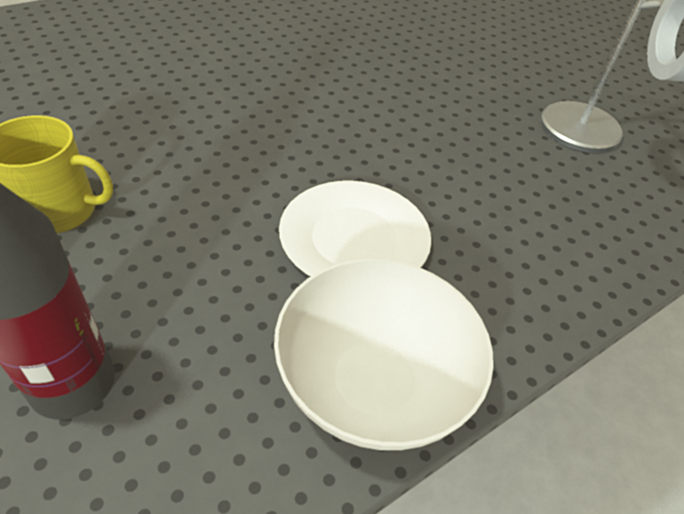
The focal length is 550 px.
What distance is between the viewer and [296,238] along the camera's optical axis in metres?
0.64

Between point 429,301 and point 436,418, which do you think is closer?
point 436,418

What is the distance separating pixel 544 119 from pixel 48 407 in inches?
29.98

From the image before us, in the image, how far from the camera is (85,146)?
2.417 ft

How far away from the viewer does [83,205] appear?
63.5cm

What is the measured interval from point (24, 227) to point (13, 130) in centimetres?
32.5

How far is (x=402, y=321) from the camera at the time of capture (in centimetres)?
56.4

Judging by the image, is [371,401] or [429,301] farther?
[429,301]

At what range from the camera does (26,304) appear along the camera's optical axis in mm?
372

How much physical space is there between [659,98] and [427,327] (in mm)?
697

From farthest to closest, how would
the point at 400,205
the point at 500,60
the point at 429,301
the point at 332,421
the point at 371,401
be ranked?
the point at 500,60 → the point at 400,205 → the point at 429,301 → the point at 371,401 → the point at 332,421

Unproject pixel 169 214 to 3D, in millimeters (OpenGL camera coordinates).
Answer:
(-209, 51, -663)

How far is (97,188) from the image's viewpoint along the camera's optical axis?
0.68 m

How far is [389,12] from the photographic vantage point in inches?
42.90

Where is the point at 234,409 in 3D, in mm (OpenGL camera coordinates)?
(-99, -140, -503)

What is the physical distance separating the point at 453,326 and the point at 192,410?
0.26m

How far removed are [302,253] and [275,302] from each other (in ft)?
0.22

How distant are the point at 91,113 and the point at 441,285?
0.57 metres

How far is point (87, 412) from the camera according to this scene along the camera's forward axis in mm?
489

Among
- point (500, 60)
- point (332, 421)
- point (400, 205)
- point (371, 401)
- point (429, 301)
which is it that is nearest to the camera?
point (332, 421)

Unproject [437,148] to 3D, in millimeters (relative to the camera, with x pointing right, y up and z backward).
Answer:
(139, 158, -799)

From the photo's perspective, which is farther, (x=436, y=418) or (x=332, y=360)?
(x=332, y=360)

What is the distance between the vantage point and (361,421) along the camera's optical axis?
0.50 meters
